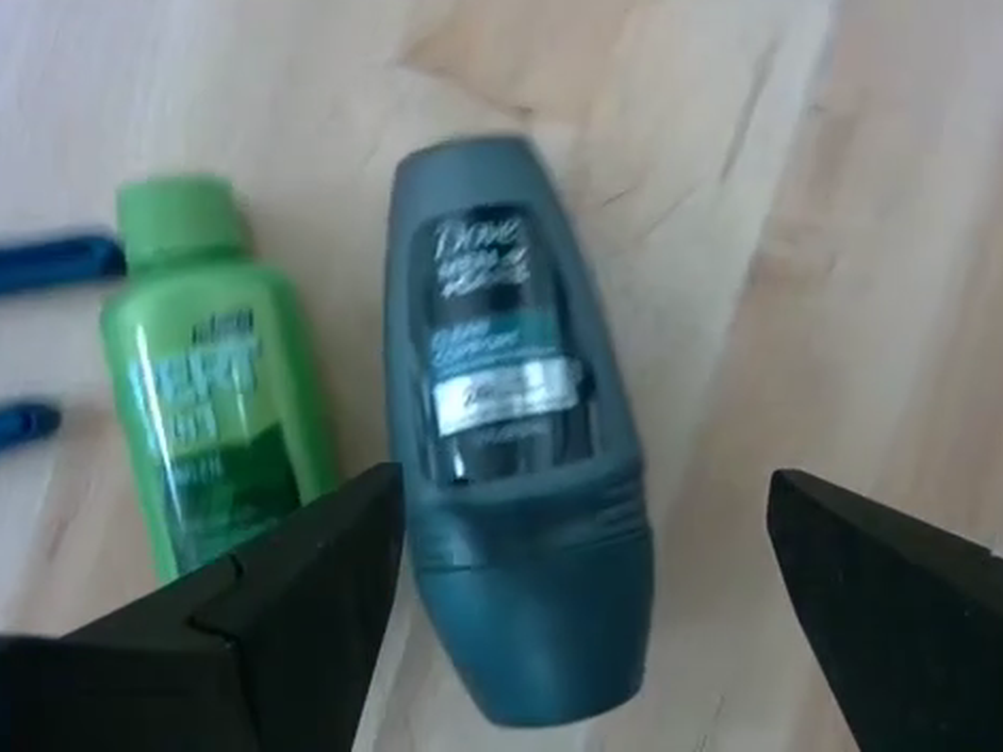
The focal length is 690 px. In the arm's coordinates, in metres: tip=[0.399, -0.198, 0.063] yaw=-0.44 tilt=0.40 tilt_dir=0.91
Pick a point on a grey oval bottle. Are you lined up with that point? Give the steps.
Grey oval bottle: at (518, 412)
Where the gripper would land: (585, 491)
Error right in the picture ~ -0.011 m
Error up in the picture ~ 0.014 m
Picture right, in the arm's axes = (cos(yaw), sin(yaw)) = (cos(-0.44), sin(-0.44)) = (0.905, -0.426)
Picture up, in the arm's axes = (-sin(yaw), cos(yaw)) = (0.426, 0.905)
Move = error right * picture right + error up * picture up = -0.011 * (0.905, -0.426) + 0.014 * (0.426, 0.905) = (-0.004, 0.017) m
New position = tip + move = (0.399, -0.198) + (-0.004, 0.017) = (0.395, -0.181) m
Length of the move = sqrt((-0.004)**2 + 0.017**2) = 0.017 m
Lined up (within 0.02 m)? 0.017 < 0.02, so yes
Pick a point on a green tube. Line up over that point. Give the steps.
Green tube: at (207, 390)
Where the gripper would land: (585, 491)
Error right in the picture ~ -0.068 m
Error up in the picture ~ 0.017 m
Picture right, in the arm's axes = (cos(yaw), sin(yaw)) = (cos(-0.44), sin(-0.44)) = (0.905, -0.426)
Picture up, in the arm's axes = (-sin(yaw), cos(yaw)) = (0.426, 0.905)
Move = error right * picture right + error up * picture up = -0.068 * (0.905, -0.426) + 0.017 * (0.426, 0.905) = (-0.054, 0.044) m
New position = tip + move = (0.399, -0.198) + (-0.054, 0.044) = (0.345, -0.154) m
Length of the move = sqrt((-0.054)**2 + 0.044**2) = 0.070 m
Already lined up (within 0.02 m)? 0.070 >= 0.02, so no
